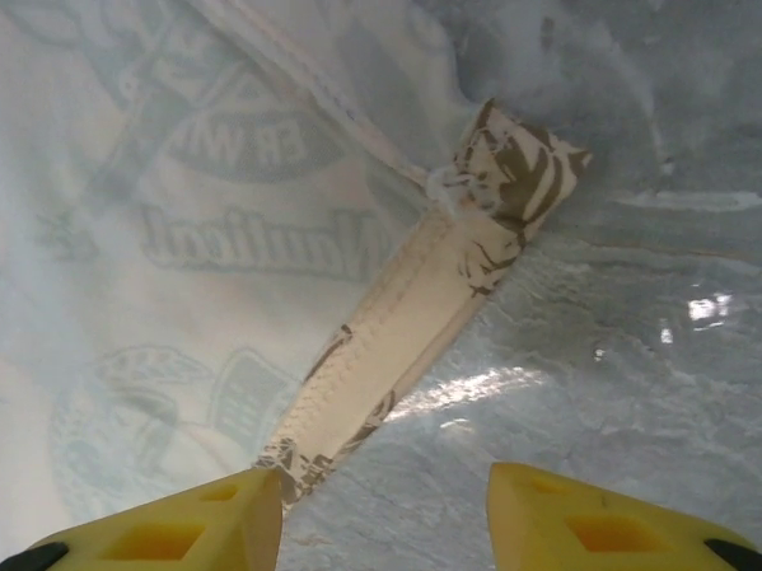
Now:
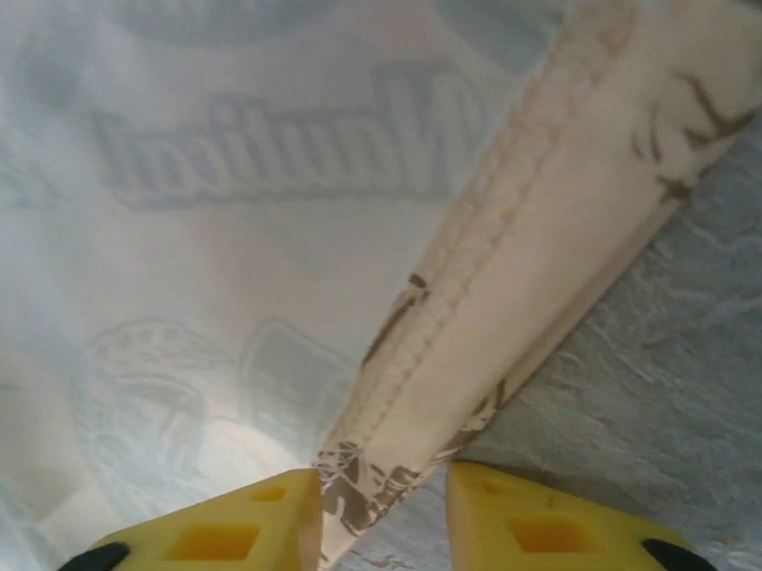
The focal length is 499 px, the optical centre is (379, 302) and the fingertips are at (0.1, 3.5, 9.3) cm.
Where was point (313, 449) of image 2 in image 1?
[261, 445]
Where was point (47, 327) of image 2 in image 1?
[53, 349]
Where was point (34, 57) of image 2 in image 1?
[112, 167]
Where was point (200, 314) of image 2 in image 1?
[191, 343]
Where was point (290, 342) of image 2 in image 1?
[255, 365]
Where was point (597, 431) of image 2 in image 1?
[453, 428]
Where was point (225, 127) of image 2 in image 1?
[234, 226]
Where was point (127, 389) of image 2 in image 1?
[114, 400]
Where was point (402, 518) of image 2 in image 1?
[326, 500]
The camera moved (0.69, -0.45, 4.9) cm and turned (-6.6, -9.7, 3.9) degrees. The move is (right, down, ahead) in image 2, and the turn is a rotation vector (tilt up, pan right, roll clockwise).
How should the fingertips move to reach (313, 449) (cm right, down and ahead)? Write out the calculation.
In image 1: (261, 445)
Lens distortion: small
Corrected for the turn = (261, 445) rotated by (6.6, 9.7, -3.9) degrees = (357, 386)
Shift in y = 386 - 449 = -63 px
Pixels from centre = 386 - 302 = 84 px
Depth = (focal length * move down - pixels from centre * move ahead) / shift = (499 * (-0.45) - 84 * 4.9) / (-63) = (-224.55 - 411.6) / (-63) = -636.15 / (-63) = 10.1 cm
Right of the camera = (x - centre x) * depth / focal length = (313 - 379) * 10.1 / 499 = -1.3 cm
Down from the camera = (y - centre y) * depth / focal length = (449 - 302) * 10.1 / 499 = 3.0 cm
Offset = (right, down, depth) - fingertips = (-1.3, 3.0, 10.1) - (0.1, 3.5, 9.3) = (-1.4, -0.5, 0.8) cm
Between the fingers? maybe
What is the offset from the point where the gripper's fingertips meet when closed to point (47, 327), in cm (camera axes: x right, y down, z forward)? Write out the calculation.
In image 1: (53, 349)
Lens distortion: small
Corrected for the turn = (53, 349) rotated by (6.6, 9.7, -3.9) degrees = (166, 307)
Shift in x = 166 - 47 = 119 px
Pixels from centre = 166 - 379 = -213 px
Depth = (focal length * move right - pixels from centre * move ahead) / shift = (499 * 0.69 - (-213) * 4.9) / 119 = (344.31 - (-1043.7)) / 119 = 1388.01 / 119 = 11.7 cm
Right of the camera = (x - centre x) * depth / focal length = (47 - 379) * 11.7 / 499 = -7.8 cm
Down from the camera = (y - centre y) * depth / focal length = (327 - 302) * 11.7 / 499 = 0.6 cm
Offset = (right, down, depth) - fingertips = (-7.8, 0.6, 11.7) - (0.1, 3.5, 9.3) = (-7.9, -2.9, 2.4) cm
Between the fingers? no
